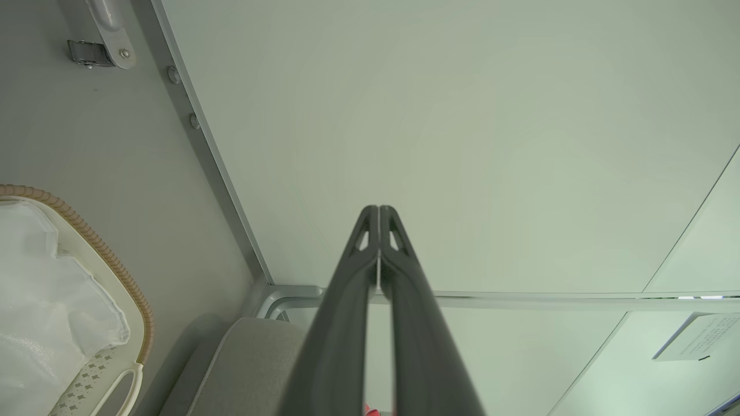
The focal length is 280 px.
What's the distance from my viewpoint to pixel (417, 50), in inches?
19.6
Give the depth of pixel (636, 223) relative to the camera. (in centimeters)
62.7
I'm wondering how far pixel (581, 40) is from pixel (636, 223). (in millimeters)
455
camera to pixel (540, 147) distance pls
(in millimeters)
560
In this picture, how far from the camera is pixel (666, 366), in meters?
0.895
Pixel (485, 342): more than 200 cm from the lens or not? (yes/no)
no
